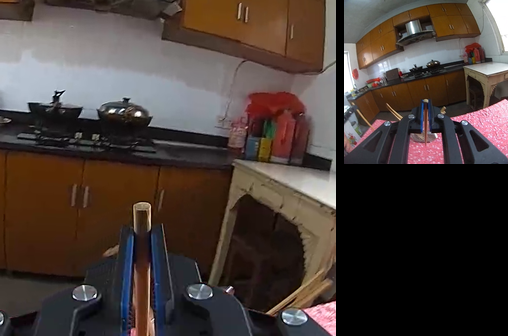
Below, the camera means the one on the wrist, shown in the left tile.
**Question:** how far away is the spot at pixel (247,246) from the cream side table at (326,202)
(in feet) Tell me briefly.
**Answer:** Looks like 1.8 feet.

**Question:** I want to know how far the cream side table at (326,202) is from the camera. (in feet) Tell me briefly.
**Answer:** I'd estimate 3.0 feet.

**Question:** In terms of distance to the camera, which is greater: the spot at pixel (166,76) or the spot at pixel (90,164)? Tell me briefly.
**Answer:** the spot at pixel (166,76)

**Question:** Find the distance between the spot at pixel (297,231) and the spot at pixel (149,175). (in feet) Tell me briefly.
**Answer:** Looks like 3.0 feet.

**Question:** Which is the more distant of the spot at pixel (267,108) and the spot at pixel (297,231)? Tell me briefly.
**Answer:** The spot at pixel (267,108) sits farther back.

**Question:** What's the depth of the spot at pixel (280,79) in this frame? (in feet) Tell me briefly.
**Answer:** It's roughly 7.4 feet from the lens.

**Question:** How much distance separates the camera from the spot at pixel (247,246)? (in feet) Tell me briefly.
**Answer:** I'd estimate 4.5 feet.

